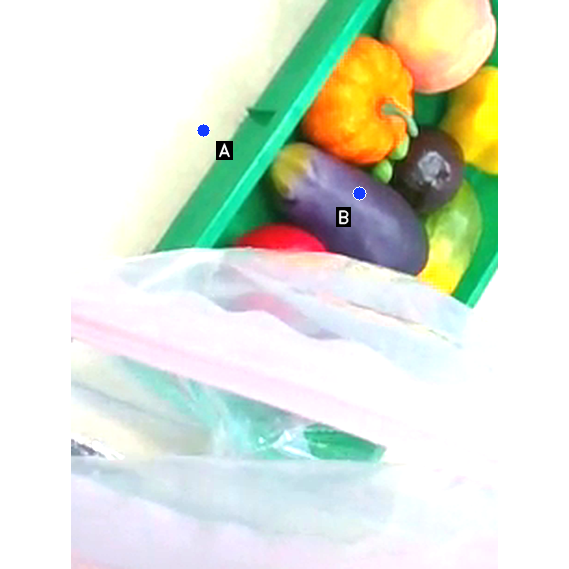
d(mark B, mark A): 0.111m
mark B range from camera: 0.546m
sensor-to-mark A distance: 0.532m
